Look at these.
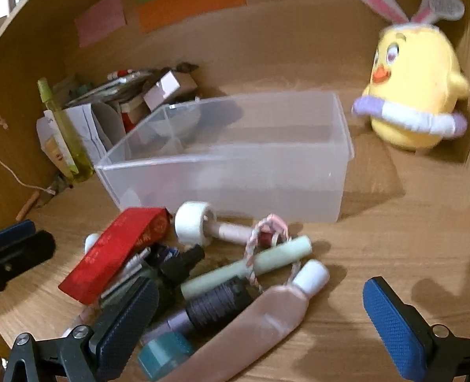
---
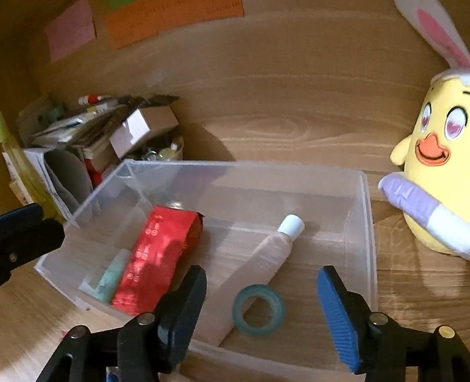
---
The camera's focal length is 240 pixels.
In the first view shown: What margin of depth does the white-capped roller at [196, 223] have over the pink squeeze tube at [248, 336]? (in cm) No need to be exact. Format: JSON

{"answer_cm": 7}

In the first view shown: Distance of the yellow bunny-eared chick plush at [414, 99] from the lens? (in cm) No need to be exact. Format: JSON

{"answer_cm": 20}

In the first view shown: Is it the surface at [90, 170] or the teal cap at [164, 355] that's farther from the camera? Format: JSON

{"answer": "surface at [90, 170]"}

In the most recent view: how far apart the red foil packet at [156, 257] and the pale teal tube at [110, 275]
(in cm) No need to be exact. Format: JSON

{"answer_cm": 6}

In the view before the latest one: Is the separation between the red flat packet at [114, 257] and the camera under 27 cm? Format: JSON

{"answer": true}

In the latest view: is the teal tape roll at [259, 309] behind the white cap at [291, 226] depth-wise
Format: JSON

{"answer": false}

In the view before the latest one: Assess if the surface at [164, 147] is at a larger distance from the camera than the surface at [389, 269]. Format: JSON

{"answer": true}

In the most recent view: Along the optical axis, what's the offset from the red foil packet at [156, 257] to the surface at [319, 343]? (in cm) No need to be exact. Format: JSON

{"answer_cm": -7}

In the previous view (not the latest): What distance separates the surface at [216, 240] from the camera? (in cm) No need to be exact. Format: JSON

{"answer_cm": 23}

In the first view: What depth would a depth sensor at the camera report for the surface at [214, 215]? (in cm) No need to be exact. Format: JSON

{"answer_cm": 23}

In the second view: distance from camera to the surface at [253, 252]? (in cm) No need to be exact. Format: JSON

{"answer_cm": 23}

